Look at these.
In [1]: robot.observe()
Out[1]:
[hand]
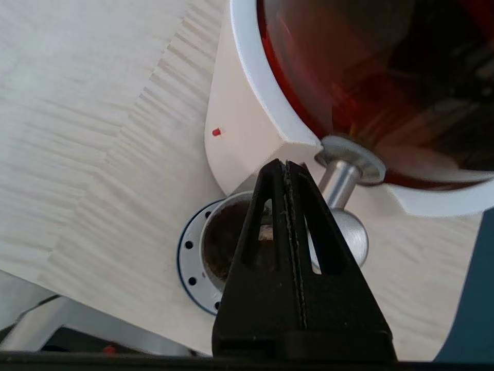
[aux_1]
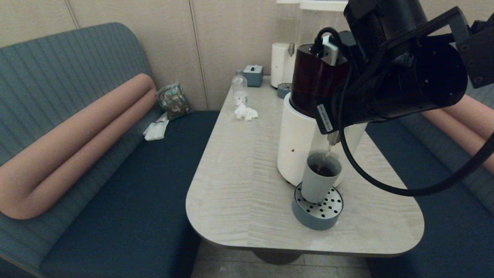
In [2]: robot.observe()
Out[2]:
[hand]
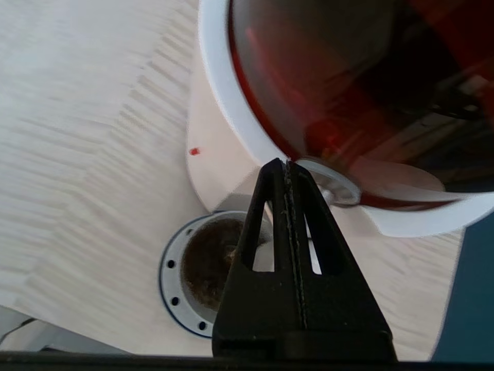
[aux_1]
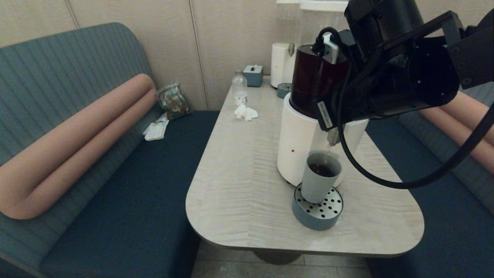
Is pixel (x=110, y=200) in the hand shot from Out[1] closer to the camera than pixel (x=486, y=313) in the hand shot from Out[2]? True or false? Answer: true
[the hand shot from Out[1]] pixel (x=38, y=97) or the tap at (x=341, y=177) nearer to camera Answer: the tap at (x=341, y=177)
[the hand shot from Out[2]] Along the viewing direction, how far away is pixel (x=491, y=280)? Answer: approx. 31.7 inches
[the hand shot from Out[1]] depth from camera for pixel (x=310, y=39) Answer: approx. 4.5 inches
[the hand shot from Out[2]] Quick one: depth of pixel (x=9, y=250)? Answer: approx. 13.1 inches
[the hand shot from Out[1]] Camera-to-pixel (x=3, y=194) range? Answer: approx. 13.5 inches
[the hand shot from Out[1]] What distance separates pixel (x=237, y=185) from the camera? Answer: approx. 11.2 inches
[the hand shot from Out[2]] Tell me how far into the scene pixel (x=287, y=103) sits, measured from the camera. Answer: approx. 5.4 inches
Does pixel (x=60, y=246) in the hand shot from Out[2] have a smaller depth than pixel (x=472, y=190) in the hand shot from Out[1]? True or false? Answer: false
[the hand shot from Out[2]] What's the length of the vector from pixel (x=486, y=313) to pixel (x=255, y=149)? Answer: approx. 36.2 inches
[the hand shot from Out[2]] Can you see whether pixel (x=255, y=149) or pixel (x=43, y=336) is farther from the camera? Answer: pixel (x=43, y=336)
